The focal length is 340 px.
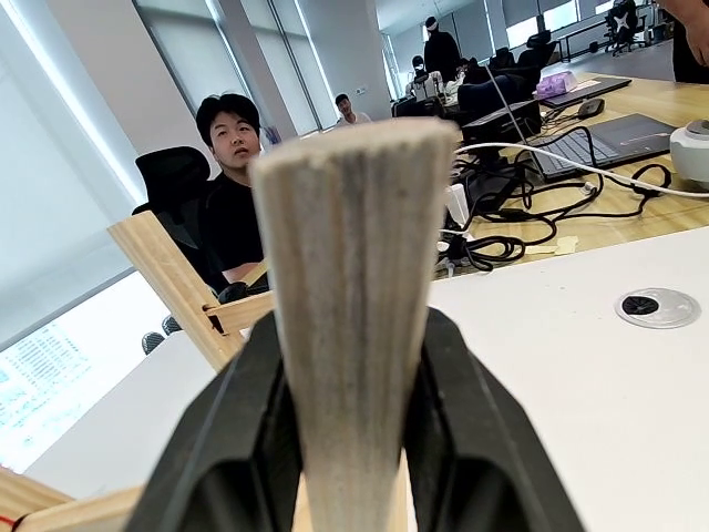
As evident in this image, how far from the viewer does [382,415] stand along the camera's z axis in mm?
69

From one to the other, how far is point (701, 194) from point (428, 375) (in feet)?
1.834

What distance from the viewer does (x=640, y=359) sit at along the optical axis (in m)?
0.259

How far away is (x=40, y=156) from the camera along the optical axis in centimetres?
138.4

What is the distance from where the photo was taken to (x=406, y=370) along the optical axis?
2.63 inches

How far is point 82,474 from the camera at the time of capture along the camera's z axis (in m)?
0.390

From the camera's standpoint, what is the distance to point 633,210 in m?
0.463

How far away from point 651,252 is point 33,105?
2073 mm

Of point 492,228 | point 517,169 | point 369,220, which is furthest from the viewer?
point 517,169

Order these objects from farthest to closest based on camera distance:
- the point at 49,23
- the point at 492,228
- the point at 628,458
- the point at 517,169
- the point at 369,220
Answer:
the point at 49,23, the point at 517,169, the point at 492,228, the point at 628,458, the point at 369,220

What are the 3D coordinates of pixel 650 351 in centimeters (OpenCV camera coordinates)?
(23.1, 5.2, 26.2)

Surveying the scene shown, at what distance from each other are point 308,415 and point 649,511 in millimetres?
223

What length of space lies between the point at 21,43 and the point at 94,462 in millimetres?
1827

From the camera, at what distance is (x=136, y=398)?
50.2 cm

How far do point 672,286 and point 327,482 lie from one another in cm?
38.2

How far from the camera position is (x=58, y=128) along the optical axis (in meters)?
1.437

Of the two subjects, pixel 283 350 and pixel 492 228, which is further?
pixel 492 228

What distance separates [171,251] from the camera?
0.860 ft

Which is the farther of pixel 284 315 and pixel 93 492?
pixel 93 492

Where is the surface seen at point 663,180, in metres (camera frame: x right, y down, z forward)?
(0.457, -0.156, 0.495)

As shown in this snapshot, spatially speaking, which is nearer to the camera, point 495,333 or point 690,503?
point 690,503

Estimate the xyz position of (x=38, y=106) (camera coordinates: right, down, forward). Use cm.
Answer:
(-132.6, -75.0, 138.9)

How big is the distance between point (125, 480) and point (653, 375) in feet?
1.620
